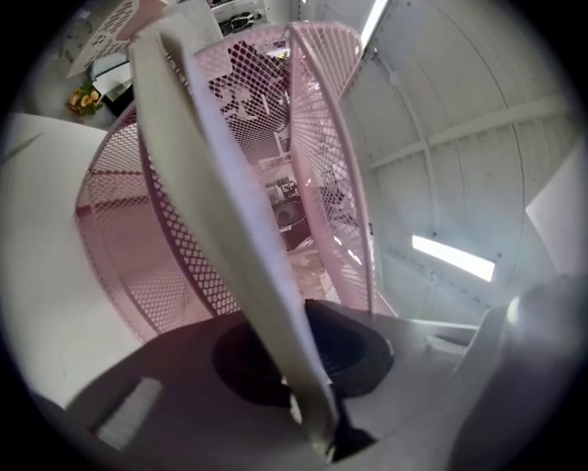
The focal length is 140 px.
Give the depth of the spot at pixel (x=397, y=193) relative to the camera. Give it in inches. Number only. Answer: 87.9
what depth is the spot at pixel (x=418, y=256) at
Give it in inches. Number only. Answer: 80.7
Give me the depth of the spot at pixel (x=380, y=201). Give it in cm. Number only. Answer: 283.4
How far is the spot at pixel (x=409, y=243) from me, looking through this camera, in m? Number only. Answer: 2.252
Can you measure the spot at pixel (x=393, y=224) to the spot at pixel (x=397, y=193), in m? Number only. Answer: 0.707
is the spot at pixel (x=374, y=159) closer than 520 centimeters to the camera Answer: yes
